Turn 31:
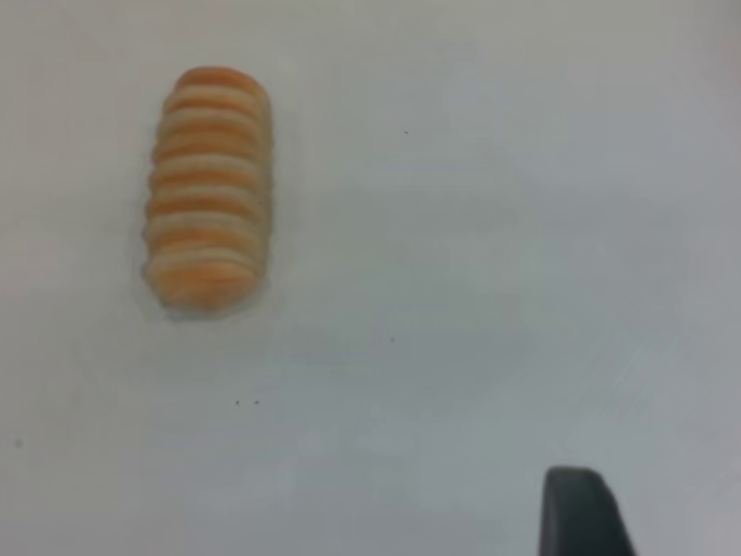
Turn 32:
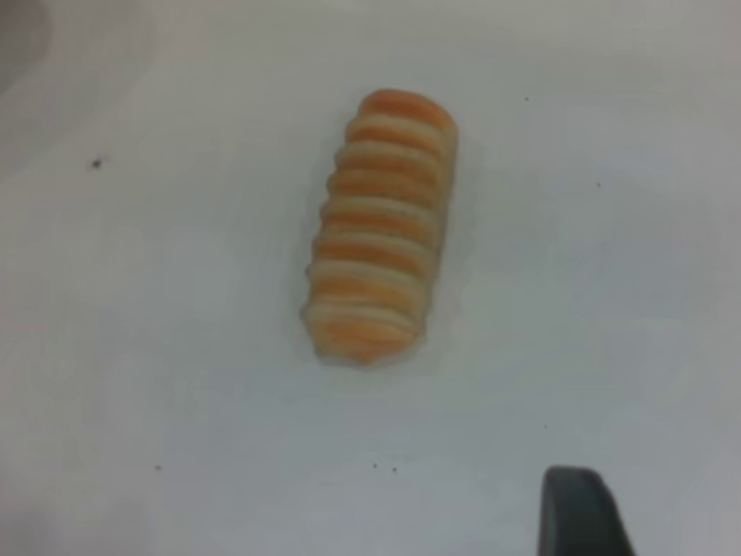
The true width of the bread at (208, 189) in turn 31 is 2.5 in.
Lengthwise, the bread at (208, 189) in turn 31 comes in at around 5.5 in.
